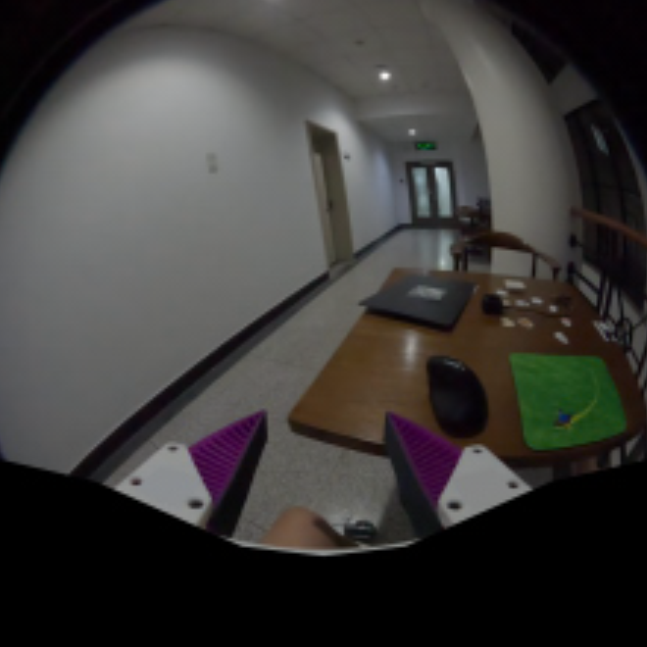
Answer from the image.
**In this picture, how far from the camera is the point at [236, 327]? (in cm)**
200.5cm

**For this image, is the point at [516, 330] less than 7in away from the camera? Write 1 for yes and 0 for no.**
0

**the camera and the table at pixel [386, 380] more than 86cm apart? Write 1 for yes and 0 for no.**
0

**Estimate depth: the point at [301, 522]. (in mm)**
357mm

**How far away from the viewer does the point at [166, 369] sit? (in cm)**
144.5cm

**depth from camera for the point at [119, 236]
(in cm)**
102.0cm

